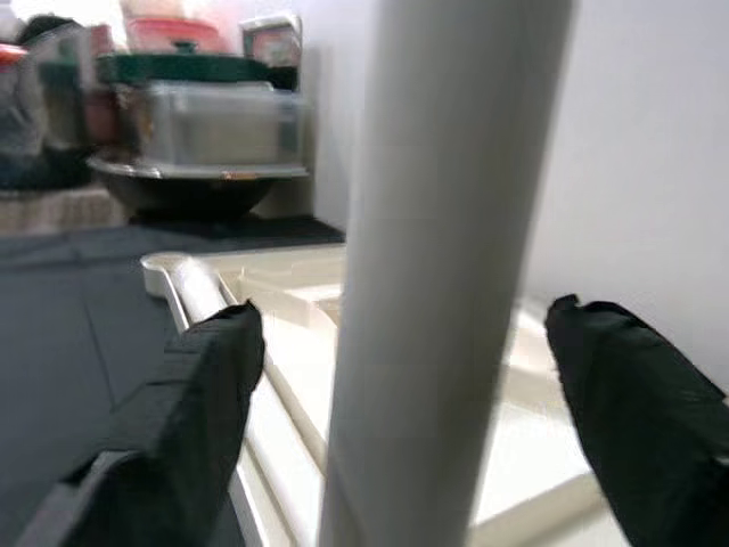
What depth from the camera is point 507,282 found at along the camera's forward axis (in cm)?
8.3

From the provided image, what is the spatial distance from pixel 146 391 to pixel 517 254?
65 millimetres

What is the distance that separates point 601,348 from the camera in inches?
3.26

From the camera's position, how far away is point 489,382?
87 mm

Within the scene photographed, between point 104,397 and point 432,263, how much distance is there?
347 millimetres

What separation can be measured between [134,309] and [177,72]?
0.511 metres

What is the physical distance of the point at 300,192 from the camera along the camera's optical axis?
3.132 ft

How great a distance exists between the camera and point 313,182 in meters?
0.918

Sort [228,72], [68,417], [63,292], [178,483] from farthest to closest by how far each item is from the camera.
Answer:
1. [228,72]
2. [63,292]
3. [68,417]
4. [178,483]

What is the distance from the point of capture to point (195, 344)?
0.080m

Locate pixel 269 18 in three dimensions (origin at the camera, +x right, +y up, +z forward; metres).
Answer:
(-0.194, 0.503, 0.929)

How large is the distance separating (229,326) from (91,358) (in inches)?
14.51

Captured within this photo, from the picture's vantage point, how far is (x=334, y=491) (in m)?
0.098

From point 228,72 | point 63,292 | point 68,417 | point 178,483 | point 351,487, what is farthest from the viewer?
point 228,72

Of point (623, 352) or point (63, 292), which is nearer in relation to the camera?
point (623, 352)

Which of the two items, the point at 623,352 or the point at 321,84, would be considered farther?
the point at 321,84

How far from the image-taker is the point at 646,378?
0.072 meters

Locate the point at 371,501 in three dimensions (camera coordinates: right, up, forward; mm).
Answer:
(1, -46, 91)

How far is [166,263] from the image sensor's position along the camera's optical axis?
535 millimetres

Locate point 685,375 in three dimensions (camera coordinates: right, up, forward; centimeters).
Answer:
(4.9, -1.6, 7.1)

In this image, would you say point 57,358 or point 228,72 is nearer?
point 57,358

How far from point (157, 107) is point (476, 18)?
2.786 feet

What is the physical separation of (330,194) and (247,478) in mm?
686
